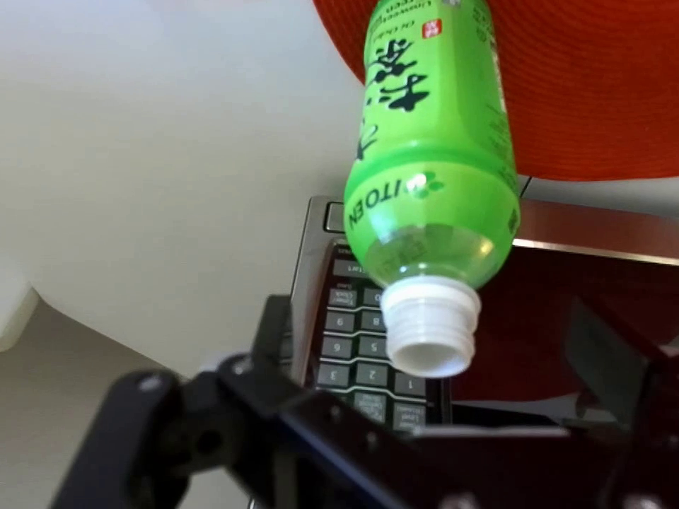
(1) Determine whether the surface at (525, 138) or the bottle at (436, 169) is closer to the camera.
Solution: The bottle at (436, 169).
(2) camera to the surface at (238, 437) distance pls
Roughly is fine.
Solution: Approx. 115 mm.
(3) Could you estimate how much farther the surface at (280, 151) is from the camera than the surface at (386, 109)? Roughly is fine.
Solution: Approx. 183 mm.
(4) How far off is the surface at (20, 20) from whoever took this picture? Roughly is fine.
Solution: Approx. 320 mm.
